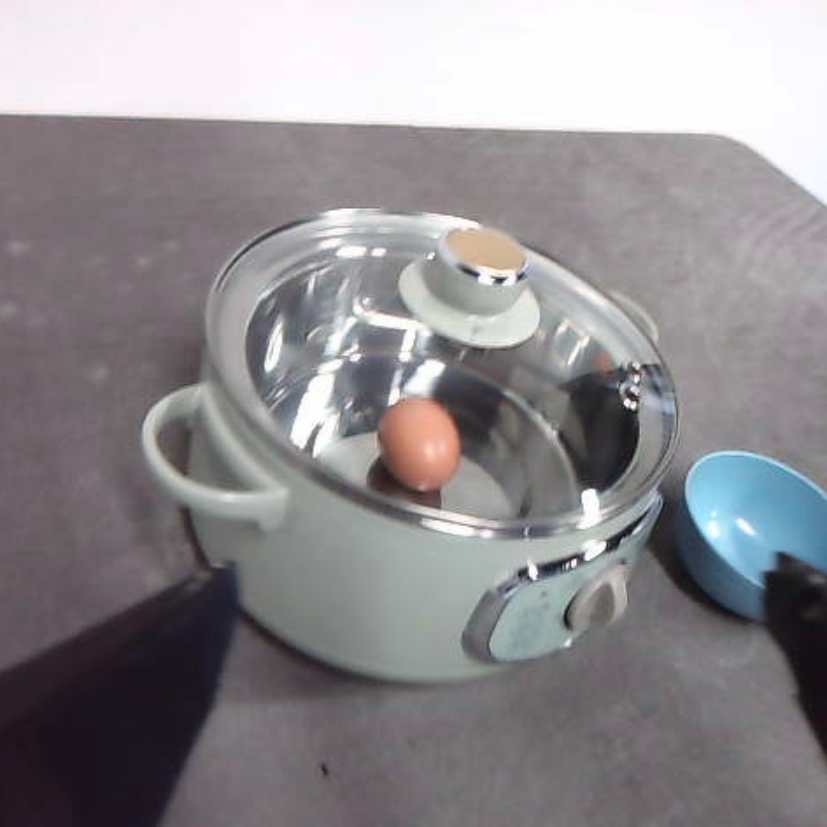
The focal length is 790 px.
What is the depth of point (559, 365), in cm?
49.2
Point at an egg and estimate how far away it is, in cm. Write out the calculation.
Position in the image: (419, 442)
Edges: (419, 398), (419, 491)
Size in the image = 491 - 398 = 93 px
True size ~ 5.1 cm
Distance = focal length * true size / size in the image = 790 * 5.1 / 93 = 43.3 cm
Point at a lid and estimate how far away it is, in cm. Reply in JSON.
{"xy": [346, 314], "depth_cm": 45.3}
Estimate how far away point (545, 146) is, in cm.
95.8
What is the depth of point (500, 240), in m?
0.38
